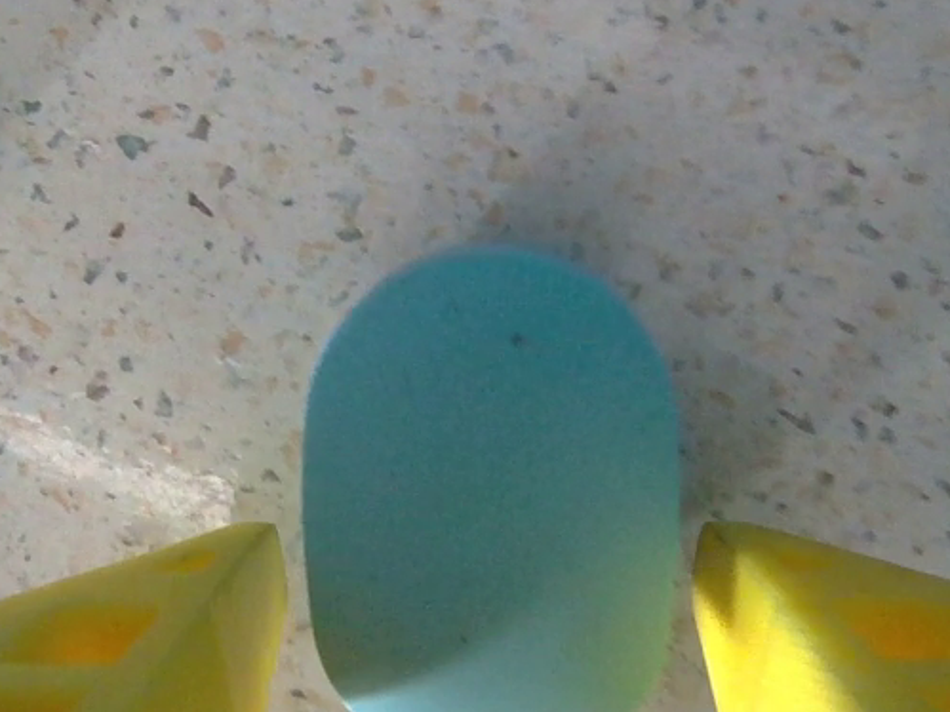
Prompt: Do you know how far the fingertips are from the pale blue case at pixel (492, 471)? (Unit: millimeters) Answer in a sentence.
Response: The gap between the jaw tips and the pale blue case at pixel (492, 471) is about 22 mm.

